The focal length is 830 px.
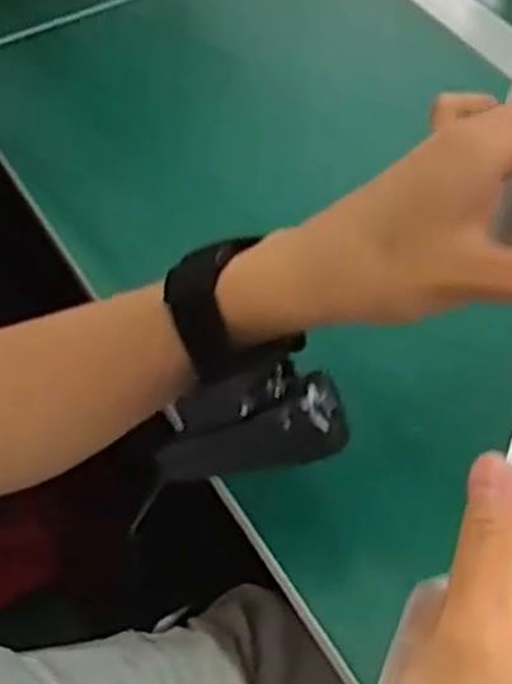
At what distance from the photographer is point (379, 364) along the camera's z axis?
396mm

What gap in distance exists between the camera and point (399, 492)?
401mm

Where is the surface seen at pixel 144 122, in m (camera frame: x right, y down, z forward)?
(-0.075, -0.150, 0.614)

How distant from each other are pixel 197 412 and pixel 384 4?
414 mm

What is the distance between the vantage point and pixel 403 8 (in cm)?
60.2

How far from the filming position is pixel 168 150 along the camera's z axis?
599 millimetres

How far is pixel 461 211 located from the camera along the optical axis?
27.1cm

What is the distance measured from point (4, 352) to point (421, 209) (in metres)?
0.201

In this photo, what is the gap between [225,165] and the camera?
59.0cm

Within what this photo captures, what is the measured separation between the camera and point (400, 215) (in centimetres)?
27.5

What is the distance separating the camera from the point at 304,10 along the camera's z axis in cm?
63.1

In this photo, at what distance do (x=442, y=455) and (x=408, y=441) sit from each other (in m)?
0.018

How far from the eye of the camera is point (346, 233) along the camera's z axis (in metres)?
0.285

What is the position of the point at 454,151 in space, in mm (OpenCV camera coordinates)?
(64, -60, 269)

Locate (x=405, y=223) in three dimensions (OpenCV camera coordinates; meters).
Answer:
(0.050, -0.039, 0.275)

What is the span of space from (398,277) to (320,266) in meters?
0.028
